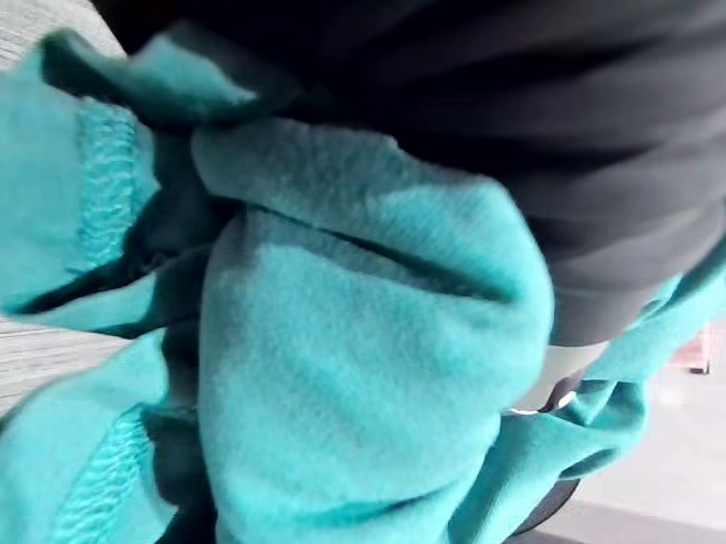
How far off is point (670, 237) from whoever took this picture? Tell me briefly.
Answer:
Somewhere near 0.061 m.
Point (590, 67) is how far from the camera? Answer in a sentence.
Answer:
The camera is 0.048 m from point (590, 67).
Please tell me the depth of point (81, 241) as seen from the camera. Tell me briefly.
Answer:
0.063 m or so.
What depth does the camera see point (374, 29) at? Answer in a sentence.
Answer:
Its depth is about 0.051 m.
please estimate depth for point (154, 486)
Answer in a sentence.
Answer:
I'd estimate 0.065 m.
